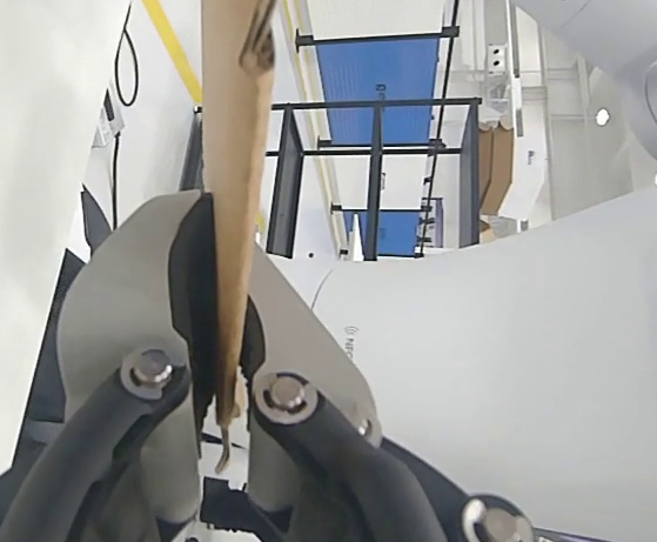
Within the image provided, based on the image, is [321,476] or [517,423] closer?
[321,476]

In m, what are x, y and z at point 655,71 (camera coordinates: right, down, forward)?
(0.273, -0.168, 0.506)

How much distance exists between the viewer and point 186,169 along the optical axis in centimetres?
215.3

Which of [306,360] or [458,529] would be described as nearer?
[458,529]

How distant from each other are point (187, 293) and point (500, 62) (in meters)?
5.24

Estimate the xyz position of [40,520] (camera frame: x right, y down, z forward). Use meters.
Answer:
(-0.035, 0.031, 0.064)

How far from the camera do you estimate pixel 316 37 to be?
12.202ft

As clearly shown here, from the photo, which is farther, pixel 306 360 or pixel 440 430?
pixel 440 430

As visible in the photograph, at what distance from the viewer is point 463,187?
212.7 centimetres

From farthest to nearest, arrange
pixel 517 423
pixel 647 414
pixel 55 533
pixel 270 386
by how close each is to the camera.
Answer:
pixel 517 423, pixel 647 414, pixel 270 386, pixel 55 533

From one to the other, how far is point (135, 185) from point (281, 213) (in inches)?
21.57

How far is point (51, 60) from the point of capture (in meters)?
0.35

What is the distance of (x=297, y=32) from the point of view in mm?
3661

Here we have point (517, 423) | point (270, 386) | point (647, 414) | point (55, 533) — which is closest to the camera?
point (55, 533)

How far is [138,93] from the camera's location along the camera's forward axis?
1.79 m

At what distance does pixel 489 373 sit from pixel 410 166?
361.6 cm

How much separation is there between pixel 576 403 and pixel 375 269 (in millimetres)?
197

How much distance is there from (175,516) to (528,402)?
1.138ft

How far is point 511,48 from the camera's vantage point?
188.11 inches

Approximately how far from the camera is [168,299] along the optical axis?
0.334 feet

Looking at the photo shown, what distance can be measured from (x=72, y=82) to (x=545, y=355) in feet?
1.25

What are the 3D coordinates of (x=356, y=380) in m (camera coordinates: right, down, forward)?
(0.005, 0.018, 0.098)

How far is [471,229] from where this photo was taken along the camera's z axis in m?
2.03
